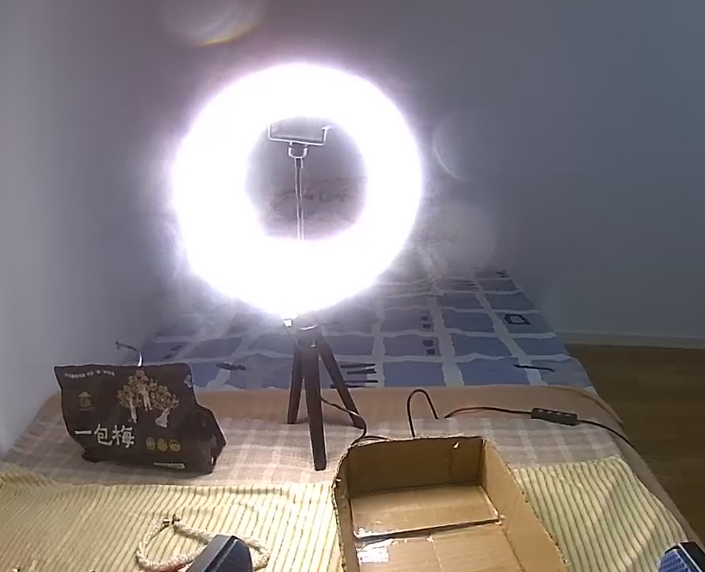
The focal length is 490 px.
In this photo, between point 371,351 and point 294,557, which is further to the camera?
point 371,351

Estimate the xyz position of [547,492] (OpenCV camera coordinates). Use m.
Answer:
(0.219, 0.232, 0.491)

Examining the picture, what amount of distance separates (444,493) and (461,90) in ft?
5.067

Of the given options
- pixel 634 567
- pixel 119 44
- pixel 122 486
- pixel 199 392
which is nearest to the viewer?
pixel 634 567

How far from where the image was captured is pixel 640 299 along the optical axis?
70.54 inches

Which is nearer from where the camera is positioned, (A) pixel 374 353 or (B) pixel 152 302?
(A) pixel 374 353

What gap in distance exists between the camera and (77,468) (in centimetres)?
59.8

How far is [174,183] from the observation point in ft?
4.364

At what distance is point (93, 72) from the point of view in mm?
889

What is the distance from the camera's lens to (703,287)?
1.736 m

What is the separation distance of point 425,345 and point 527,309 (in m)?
0.406

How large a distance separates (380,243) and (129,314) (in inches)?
31.08

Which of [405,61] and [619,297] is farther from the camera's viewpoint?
[619,297]

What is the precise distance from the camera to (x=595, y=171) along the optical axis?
1695 mm

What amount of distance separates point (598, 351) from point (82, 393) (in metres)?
1.816

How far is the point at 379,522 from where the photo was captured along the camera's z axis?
18.47 inches

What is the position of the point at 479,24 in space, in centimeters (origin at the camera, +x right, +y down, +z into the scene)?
(40.5, -100.1, 161.1)

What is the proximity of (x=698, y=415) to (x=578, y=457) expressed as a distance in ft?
3.517

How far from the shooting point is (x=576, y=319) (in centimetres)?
184.4

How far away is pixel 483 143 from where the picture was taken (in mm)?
1724

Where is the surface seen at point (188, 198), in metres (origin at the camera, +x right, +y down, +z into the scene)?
(-0.195, -0.109, 0.556)

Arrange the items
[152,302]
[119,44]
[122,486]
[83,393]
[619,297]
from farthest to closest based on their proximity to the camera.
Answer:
1. [619,297]
2. [152,302]
3. [119,44]
4. [83,393]
5. [122,486]

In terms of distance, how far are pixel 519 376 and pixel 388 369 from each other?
246 mm
